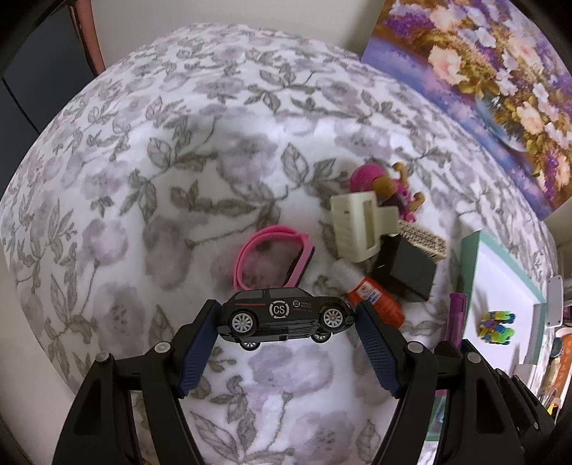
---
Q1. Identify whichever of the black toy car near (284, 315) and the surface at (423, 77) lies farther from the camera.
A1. In this photo, of the black toy car near (284, 315) and the surface at (423, 77), the more distant one is the surface at (423, 77).

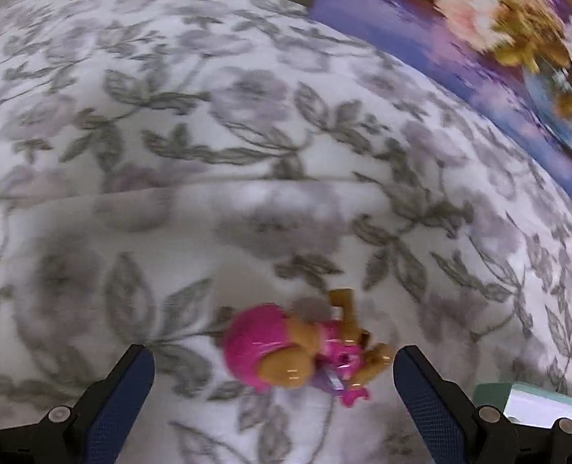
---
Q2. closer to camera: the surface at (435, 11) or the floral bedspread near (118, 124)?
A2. For the surface at (435, 11) versus the floral bedspread near (118, 124), closer to the camera is the floral bedspread near (118, 124).

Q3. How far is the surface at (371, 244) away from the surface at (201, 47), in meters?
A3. The segment joining the surface at (371, 244) and the surface at (201, 47) has a length of 0.216 metres.

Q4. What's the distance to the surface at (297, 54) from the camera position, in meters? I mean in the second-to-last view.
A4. The surface at (297, 54) sits 0.305 metres from the camera.

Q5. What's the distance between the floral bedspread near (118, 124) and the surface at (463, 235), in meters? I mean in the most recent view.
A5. Between the floral bedspread near (118, 124) and the surface at (463, 235), the distance is 0.256 metres.

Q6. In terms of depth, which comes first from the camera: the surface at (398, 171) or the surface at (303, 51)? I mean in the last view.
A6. From the camera's viewpoint, the closer of the surface at (398, 171) and the surface at (303, 51) is the surface at (398, 171).

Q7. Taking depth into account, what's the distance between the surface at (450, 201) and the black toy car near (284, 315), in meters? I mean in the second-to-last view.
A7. The vector from the surface at (450, 201) to the black toy car near (284, 315) has a length of 0.254 metres.

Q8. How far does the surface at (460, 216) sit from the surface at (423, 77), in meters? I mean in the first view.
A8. In the real scene, the surface at (423, 77) and the surface at (460, 216) are separated by 0.288 metres, point to point.

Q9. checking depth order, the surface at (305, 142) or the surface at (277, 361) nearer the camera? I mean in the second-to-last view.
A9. Between the surface at (305, 142) and the surface at (277, 361), the one more in the foreground is the surface at (277, 361).

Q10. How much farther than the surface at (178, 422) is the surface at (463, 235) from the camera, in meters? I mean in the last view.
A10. Measured from the camera, the surface at (463, 235) sits behind the surface at (178, 422) by 0.082 metres.

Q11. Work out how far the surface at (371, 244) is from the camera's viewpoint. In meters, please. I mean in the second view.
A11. From the lens, the surface at (371, 244) is about 0.188 metres away.

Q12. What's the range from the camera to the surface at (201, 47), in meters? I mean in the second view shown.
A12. The camera sees the surface at (201, 47) at a depth of 0.239 metres.

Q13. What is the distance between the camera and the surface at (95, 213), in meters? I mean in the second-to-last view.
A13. Along the camera's viewing axis, the surface at (95, 213) is 0.170 metres out.

